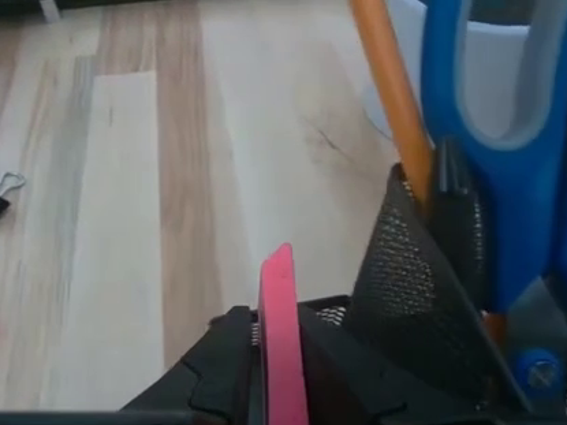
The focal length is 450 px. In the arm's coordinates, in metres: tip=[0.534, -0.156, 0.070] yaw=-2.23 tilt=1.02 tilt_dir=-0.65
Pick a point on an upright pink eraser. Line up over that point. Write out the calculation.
Upright pink eraser: at (278, 355)
Going straight down, the gripper lands at: (271, 321)
Offset right in the picture ≈ 0.000 m
Offset up in the picture ≈ -0.014 m
Picture right, in the arm's axes = (cos(yaw), sin(yaw)) = (cos(-2.23), sin(-2.23)) = (-0.612, -0.790)
Picture up, in the arm's axes = (-sin(yaw), cos(yaw)) = (0.790, -0.612)
Move = offset right * picture right + offset up * picture up = 0.000 * (-0.612, -0.790) + (-0.014) * (0.790, -0.612) = (-0.011, 0.009) m
Target = tip + move = (0.534, -0.156) + (-0.011, 0.009) = (0.523, -0.147) m
Length of the move = sqrt((-0.011)^2 + 0.009^2) = 0.014 m
Lined up before the move (within 0.02 m)? 0.014 < 0.02, so yes
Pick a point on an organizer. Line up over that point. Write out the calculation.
Organizer: at (432, 319)
Going straight down, the gripper lands at: (271, 321)
Offset right in the picture ≈ 0.037 m
Offset up in the picture ≈ -0.003 m
Picture right, in the arm's axes = (cos(yaw), sin(yaw)) = (cos(-2.23), sin(-2.23)) = (-0.612, -0.790)
Picture up, in the arm's axes = (-sin(yaw), cos(yaw)) = (0.790, -0.612)
Move = offset right * picture right + offset up * picture up = 0.037 * (-0.612, -0.790) + (-0.003) * (0.790, -0.612) = (-0.025, -0.027) m
Target = tip + move = (0.534, -0.156) + (-0.025, -0.027) = (0.509, -0.183) m
Length of the move = sqrt((-0.025)^2 + (-0.027)^2) = 0.037 m
Lined up before the move (within 0.02 m)? 0.037 >= 0.02, so no
